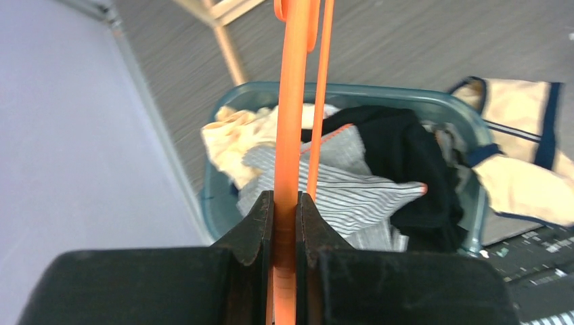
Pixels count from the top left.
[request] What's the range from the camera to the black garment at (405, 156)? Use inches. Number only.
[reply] 12.8
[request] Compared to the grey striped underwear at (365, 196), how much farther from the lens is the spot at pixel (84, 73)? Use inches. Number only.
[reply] 7.9
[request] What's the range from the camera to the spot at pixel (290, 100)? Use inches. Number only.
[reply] 4.8
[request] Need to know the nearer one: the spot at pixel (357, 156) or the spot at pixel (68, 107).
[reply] spot at pixel (357, 156)
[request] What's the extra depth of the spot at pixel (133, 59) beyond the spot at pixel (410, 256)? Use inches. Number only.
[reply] 21.6
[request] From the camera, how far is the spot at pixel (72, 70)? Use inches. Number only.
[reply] 20.1
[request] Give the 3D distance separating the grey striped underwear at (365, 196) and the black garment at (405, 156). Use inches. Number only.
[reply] 2.5
